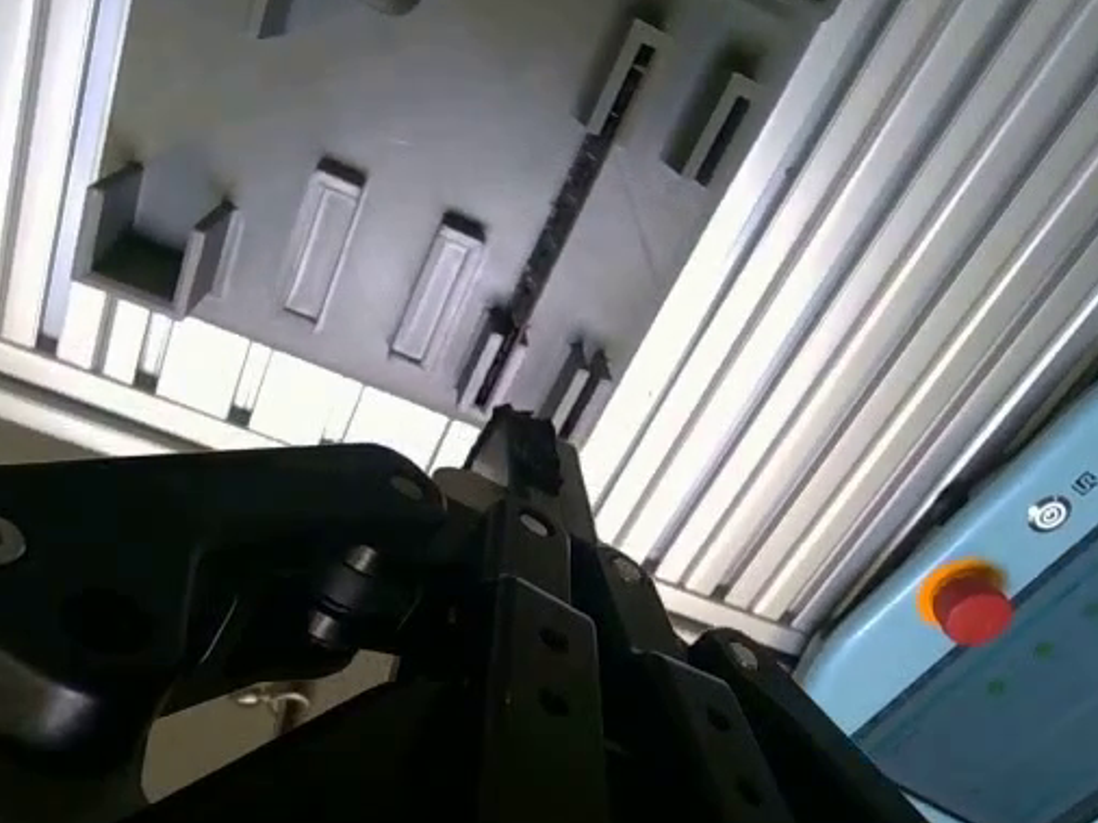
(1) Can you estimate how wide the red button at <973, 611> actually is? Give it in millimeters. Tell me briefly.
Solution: The estimated width of the red button at <973, 611> is 27 mm.
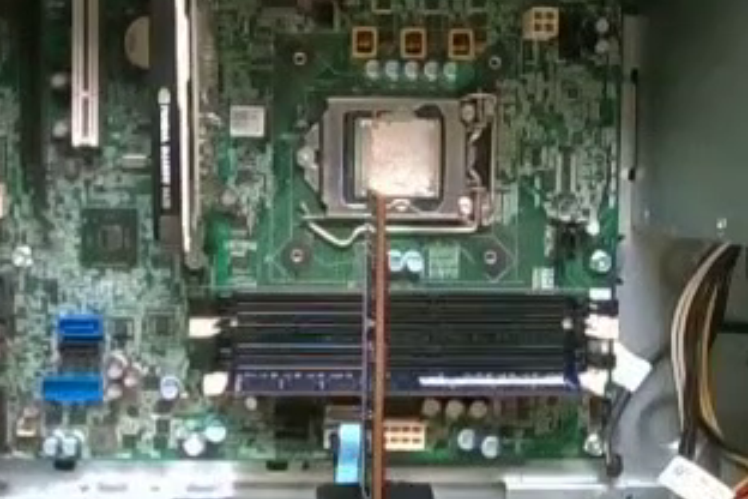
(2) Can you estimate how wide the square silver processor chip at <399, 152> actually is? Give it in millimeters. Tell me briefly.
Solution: The estimated width of the square silver processor chip at <399, 152> is 32 mm.
